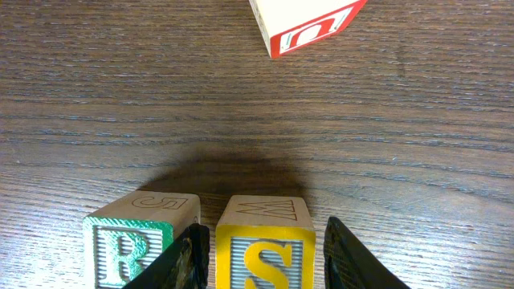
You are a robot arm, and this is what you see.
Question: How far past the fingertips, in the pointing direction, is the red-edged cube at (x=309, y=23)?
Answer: It's 15 millimetres.

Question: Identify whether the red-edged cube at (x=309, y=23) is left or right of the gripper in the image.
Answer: Right, I think.

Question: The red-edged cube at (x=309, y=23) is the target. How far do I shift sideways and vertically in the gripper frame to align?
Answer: Move the gripper 16 millimetres to the right and 71 millimetres up.

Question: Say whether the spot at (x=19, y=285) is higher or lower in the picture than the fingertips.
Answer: The spot at (x=19, y=285) is lower in the picture.

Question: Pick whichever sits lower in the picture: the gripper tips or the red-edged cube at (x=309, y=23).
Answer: The gripper tips are lower in the picture.

